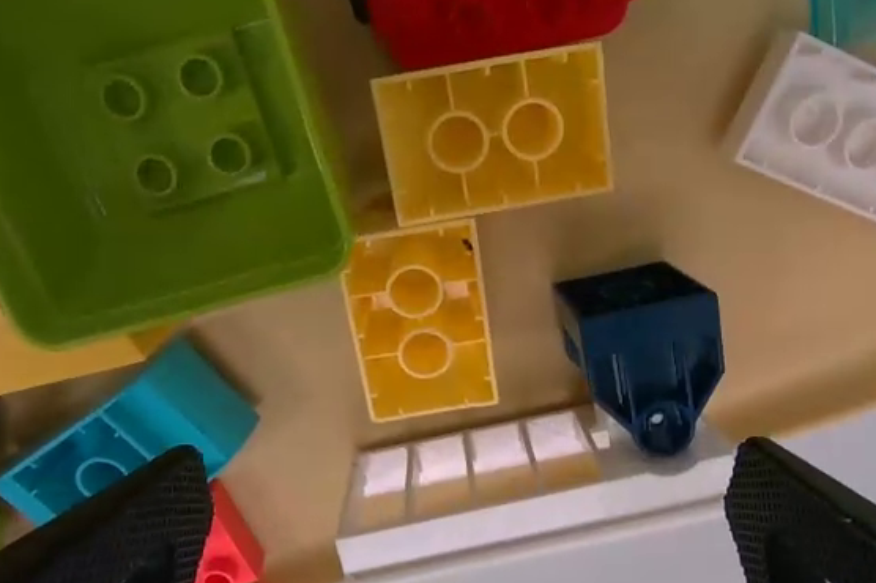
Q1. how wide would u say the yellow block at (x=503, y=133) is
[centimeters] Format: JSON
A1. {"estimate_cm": 3.1}

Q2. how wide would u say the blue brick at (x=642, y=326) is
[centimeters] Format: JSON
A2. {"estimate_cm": 3.2}

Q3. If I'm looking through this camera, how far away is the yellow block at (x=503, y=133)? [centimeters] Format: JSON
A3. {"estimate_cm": 13.1}

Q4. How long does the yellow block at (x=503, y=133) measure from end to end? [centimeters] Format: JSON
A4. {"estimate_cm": 4.7}

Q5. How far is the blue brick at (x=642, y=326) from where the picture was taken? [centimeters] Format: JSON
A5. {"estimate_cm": 13.8}

